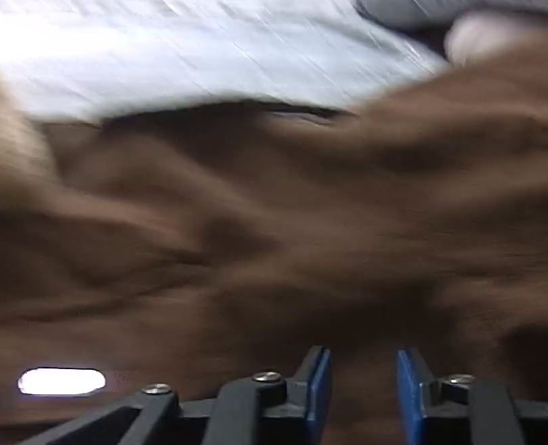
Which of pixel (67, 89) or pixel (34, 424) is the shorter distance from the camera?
Pixel (34, 424).
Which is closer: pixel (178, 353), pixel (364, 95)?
Pixel (178, 353).
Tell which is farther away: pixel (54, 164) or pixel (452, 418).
Pixel (54, 164).
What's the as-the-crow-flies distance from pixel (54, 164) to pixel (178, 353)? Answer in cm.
13.1 cm.
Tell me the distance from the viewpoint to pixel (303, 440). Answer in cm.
10.0 cm.
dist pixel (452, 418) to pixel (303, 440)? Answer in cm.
3.2 cm.
